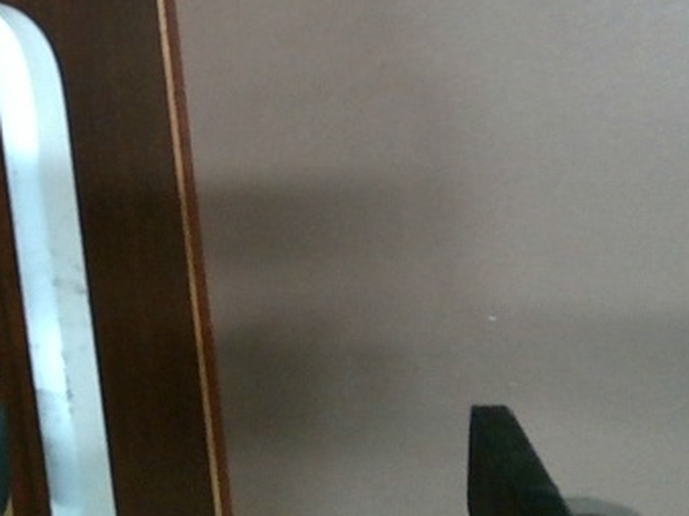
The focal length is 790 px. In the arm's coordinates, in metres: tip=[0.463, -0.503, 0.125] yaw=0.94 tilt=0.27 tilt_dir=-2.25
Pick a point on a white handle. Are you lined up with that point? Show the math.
White handle: pixel (7, 39)
Spot straight below the gripper: (358, 288)
Offset right in the image ≈ -0.033 m
Offset up in the image ≈ 0.084 m
Image right, in the arm's axes = (cos(yaw), sin(yaw)) = (cos(0.94), sin(0.94)) = (0.590, 0.808)
Image up, in the arm's axes = (-sin(yaw), cos(yaw)) = (-0.808, 0.590)
Move = offset right · image right + offset up · image up = -0.033 · (0.590, 0.808) + 0.084 · (-0.808, 0.590) = (-0.087, 0.023) m
Goal = tip + move = (0.463, -0.503) + (-0.087, 0.023) = (0.376, -0.480) m
Length of the move = √((-0.087)² + 0.023²) = 0.090 m
Lined up (within 0.02 m)? 0.090 ≥ 0.02, so no
